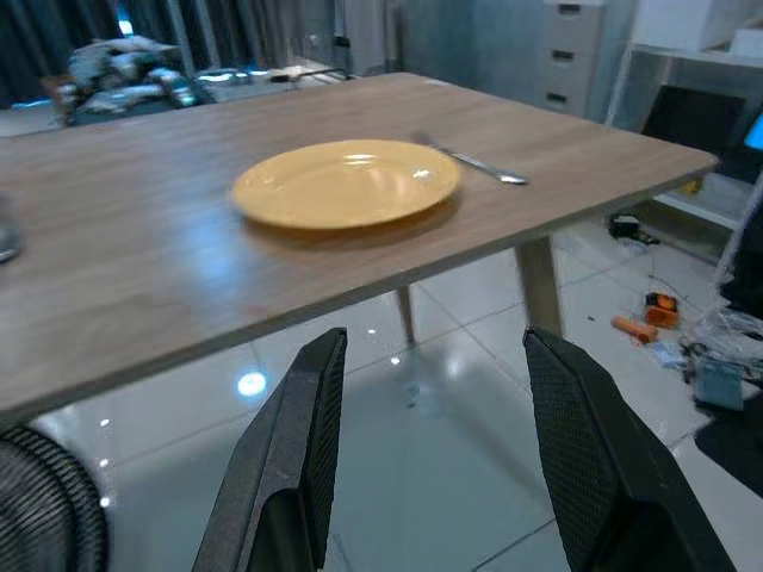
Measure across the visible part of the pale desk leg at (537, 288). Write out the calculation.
Physical span: about 3.8 cm
Edge pixels: (523, 291), (556, 285)
Apparent span = sqrt((556 - 523)^2 + (291 - 285)^2) = 34 px
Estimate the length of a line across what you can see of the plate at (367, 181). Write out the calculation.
Physical span: about 19.5 cm
Edge pixels: (232, 197), (457, 172)
Apparent span = sqrt((457 - 232)^2 + (197 - 172)^2) = 226 px
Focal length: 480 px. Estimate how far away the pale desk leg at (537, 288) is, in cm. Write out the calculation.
Depth = focal length * physical span / apparent span = 480 * 3.8 / 34 = 53.6 cm
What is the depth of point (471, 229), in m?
0.355
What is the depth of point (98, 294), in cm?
31.9
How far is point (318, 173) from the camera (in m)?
0.460
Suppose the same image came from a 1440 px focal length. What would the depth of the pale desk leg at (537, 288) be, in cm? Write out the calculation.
Depth = focal length * physical span / apparent span = 1440 * 3.8 / 34 = 160.9 cm
